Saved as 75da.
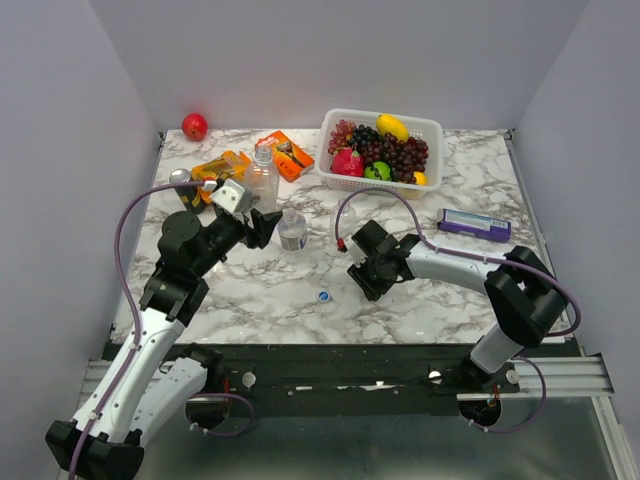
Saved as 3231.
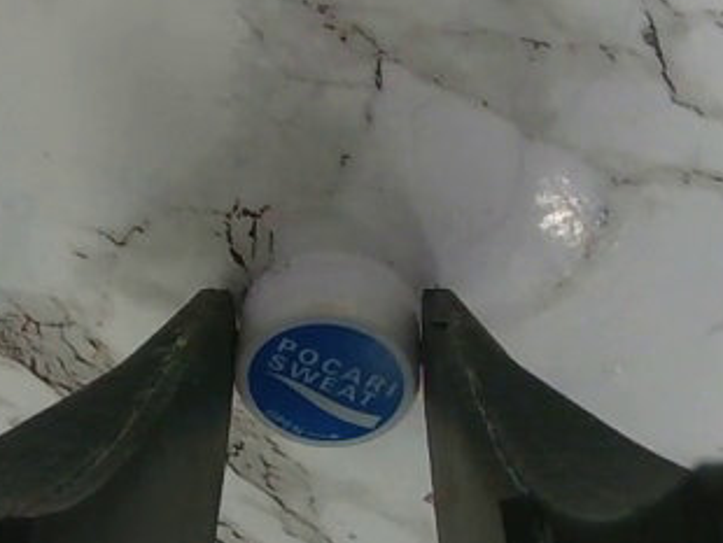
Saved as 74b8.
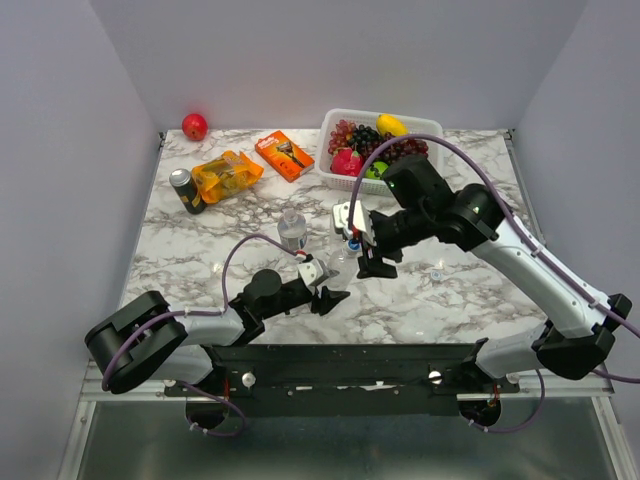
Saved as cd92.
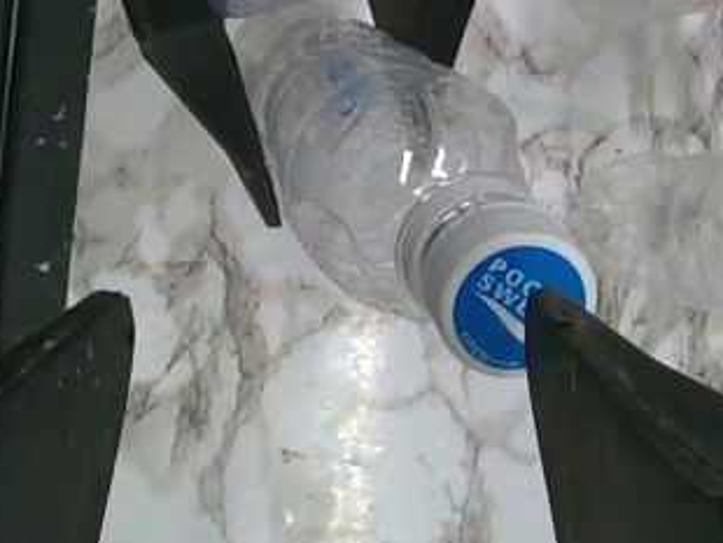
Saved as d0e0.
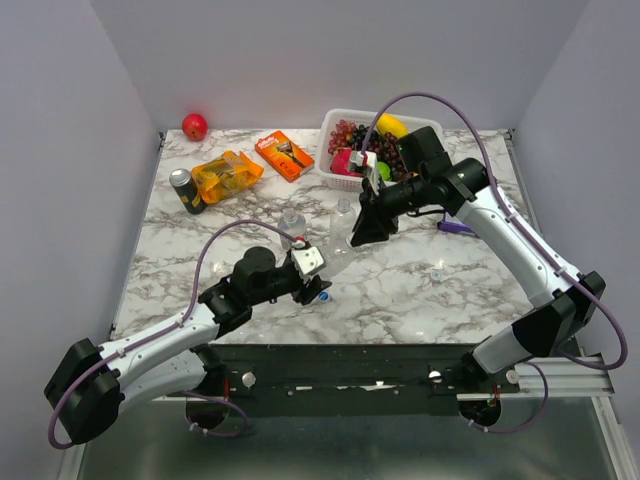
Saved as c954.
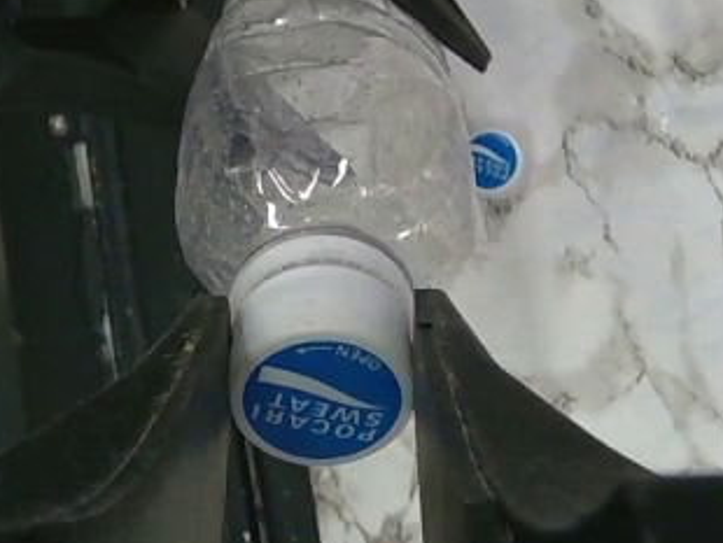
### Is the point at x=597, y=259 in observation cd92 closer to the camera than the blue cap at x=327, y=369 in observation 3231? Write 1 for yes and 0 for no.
0

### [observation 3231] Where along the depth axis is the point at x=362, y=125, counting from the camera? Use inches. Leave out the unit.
5.3

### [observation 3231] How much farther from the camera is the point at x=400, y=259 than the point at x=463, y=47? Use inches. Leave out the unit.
0.9

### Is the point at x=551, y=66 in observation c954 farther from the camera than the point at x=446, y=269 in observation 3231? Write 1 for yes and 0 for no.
1

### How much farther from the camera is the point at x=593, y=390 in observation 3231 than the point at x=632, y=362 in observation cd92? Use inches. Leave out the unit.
2.2

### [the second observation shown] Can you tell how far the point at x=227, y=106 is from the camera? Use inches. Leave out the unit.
5.3

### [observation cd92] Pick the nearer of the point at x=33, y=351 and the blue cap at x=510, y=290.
point at x=33, y=351

